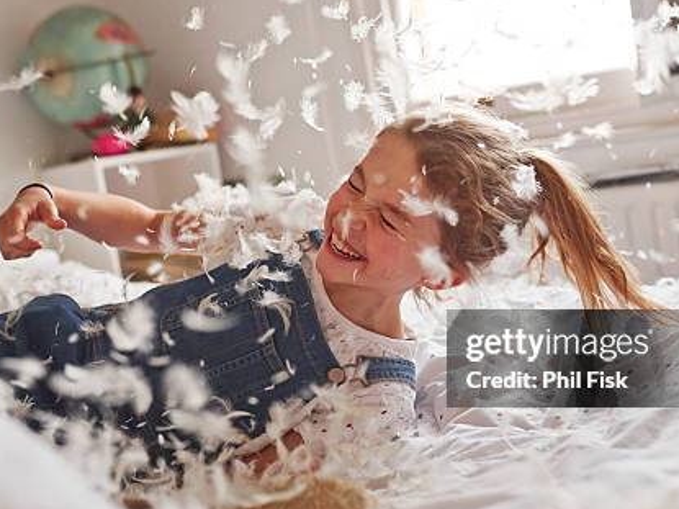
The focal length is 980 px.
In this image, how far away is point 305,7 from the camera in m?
2.71

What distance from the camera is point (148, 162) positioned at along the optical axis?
2.95 m

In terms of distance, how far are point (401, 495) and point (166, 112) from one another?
214 centimetres

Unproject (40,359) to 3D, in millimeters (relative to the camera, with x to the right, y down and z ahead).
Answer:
(-383, 134, 1265)

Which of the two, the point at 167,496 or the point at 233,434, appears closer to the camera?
the point at 167,496

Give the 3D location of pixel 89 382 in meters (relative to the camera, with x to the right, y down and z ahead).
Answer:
(-0.31, 0.16, 1.23)

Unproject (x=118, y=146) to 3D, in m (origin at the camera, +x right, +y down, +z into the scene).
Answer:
(-0.59, -0.29, 2.64)

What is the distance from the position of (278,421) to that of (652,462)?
447mm

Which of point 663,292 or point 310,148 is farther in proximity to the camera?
point 310,148

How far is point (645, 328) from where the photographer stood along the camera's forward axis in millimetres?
1253

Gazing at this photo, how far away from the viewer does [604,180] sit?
7.48 ft

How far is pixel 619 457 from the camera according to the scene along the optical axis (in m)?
0.90

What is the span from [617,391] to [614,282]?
17 centimetres

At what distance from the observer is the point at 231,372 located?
125cm

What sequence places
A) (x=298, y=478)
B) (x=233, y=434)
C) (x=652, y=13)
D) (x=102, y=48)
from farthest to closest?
(x=102, y=48)
(x=652, y=13)
(x=233, y=434)
(x=298, y=478)

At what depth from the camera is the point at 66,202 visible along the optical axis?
4.65 ft

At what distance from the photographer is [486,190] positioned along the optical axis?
1.24m

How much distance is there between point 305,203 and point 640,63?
43.2 inches

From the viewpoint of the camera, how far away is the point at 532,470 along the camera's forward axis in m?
0.91

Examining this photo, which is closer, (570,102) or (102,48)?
(570,102)

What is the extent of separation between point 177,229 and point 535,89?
4.02 ft

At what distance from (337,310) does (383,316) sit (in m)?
0.06

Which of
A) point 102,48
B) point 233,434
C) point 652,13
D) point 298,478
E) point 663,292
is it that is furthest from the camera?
point 102,48
